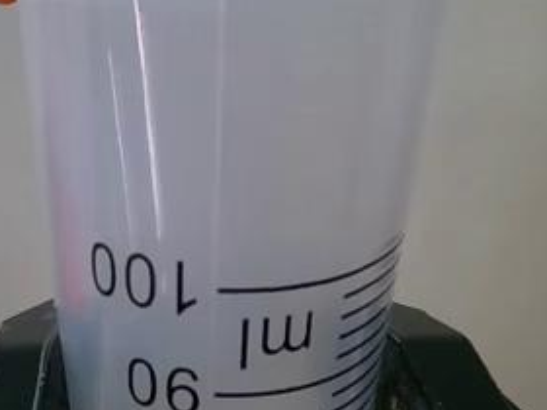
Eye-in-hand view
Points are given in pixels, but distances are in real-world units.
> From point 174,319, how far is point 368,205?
2 cm
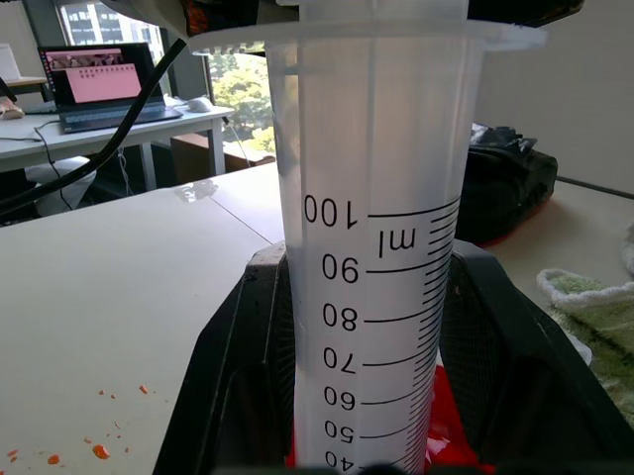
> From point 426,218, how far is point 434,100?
2 cm
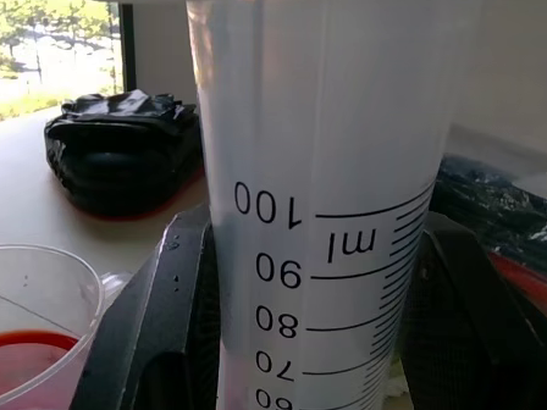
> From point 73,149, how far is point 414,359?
38 cm
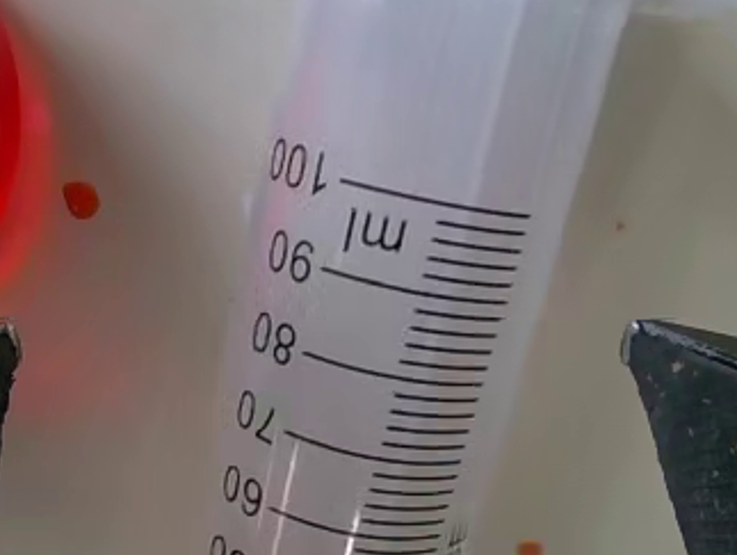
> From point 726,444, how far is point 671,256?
5 cm
